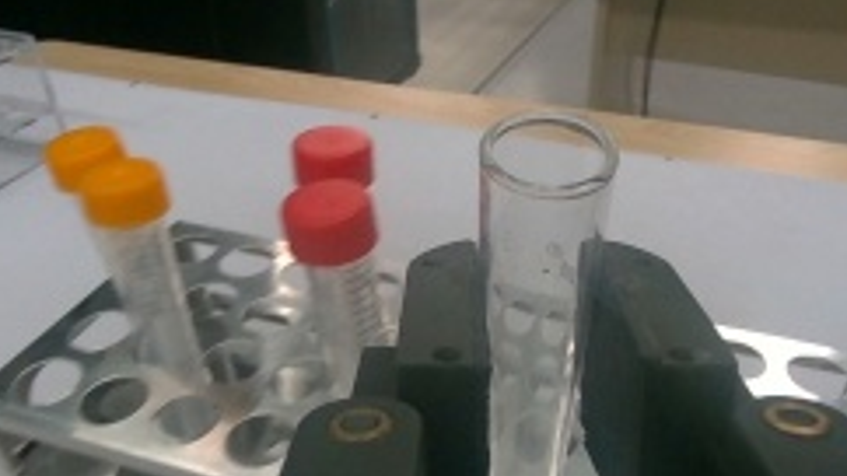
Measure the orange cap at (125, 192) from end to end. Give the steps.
Actual size ~ 1.9 cm
Endpoints: (85, 205), (162, 182)
Size in pixels = sqrt((162 - 85)**2 + (205 - 182)**2) = 80 px
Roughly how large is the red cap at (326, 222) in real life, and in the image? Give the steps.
Actual size ~ 1.9 cm
Endpoints: (285, 222), (372, 222)
Size in pixels = 372 - 285 = 87 px
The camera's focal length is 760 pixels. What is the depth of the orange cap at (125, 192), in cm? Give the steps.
Depth = focal length * actual size / size in pixels = 760 * 1.9 / 80 = 18.1 cm
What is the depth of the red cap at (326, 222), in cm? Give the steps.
Depth = focal length * actual size / size in pixels = 760 * 1.9 / 87 = 16.6 cm
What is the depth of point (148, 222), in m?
0.197
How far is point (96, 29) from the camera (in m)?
1.199
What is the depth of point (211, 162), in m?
0.474
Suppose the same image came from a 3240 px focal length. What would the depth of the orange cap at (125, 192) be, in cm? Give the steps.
Depth = focal length * actual size / size in pixels = 3240 * 1.9 / 80 = 77.0 cm
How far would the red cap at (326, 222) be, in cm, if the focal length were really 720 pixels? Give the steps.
Depth = focal length * actual size / size in pixels = 720 * 1.9 / 87 = 15.7 cm
